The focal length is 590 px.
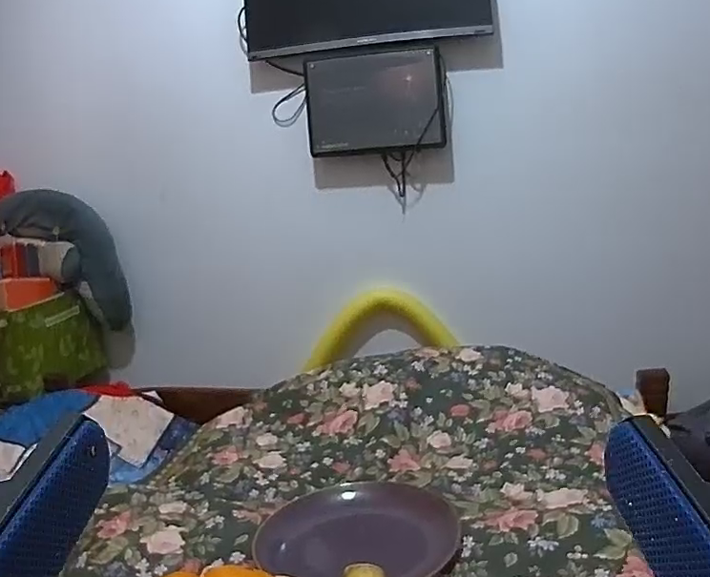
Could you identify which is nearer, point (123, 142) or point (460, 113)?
point (460, 113)

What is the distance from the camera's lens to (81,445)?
103 millimetres

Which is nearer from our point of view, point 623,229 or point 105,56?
point 623,229

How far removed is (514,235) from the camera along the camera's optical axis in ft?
5.51

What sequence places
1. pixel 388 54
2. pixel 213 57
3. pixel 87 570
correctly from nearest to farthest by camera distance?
1. pixel 87 570
2. pixel 388 54
3. pixel 213 57

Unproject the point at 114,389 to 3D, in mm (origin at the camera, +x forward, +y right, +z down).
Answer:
(1315, -570, 245)

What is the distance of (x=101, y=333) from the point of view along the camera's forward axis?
1.99 metres

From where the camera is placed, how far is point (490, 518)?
0.56m

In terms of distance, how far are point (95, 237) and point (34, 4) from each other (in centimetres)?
97.5

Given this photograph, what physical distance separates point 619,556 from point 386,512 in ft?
0.78

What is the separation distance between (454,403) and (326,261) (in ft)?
3.30

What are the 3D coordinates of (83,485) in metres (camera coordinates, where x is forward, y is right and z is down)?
(0.101, -0.052, 0.039)

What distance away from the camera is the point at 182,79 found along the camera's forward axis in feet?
5.80

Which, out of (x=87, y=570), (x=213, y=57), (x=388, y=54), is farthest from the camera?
(x=213, y=57)

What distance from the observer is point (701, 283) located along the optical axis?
5.245 feet

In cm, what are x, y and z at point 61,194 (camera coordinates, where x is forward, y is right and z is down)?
(179.8, -98.7, -30.8)

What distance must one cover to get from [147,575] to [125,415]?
80.0cm

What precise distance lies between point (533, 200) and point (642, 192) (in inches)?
13.23

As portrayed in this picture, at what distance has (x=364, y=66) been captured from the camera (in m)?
1.58

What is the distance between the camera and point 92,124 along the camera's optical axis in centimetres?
185.8

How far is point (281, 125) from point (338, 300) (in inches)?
22.23

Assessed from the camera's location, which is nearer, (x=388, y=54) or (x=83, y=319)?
(x=388, y=54)

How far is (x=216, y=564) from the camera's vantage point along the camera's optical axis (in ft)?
1.65
